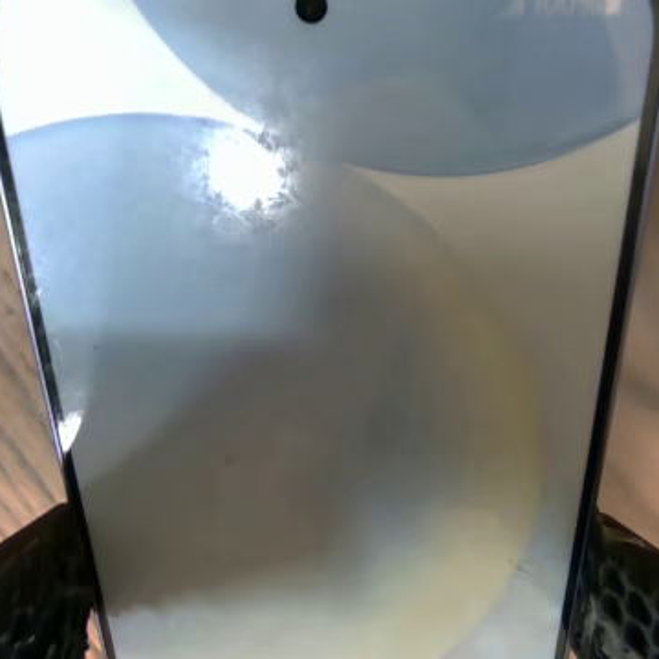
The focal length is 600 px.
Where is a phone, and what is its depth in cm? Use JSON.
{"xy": [324, 182], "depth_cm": 6.6}
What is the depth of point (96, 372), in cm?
7.5
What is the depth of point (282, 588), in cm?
8.7
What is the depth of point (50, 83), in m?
0.065
